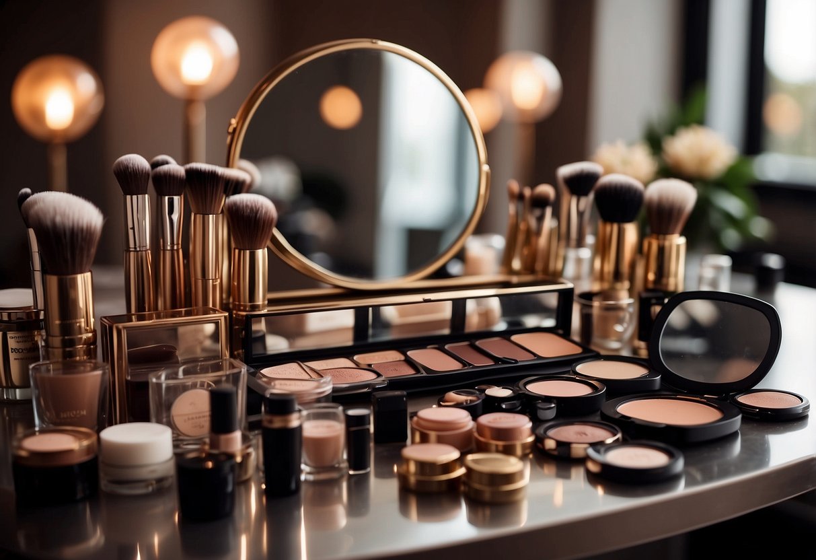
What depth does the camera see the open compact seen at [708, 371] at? ~0.812 metres
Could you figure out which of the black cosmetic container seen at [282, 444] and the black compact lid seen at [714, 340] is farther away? the black compact lid
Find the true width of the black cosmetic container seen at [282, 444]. ~0.021 metres
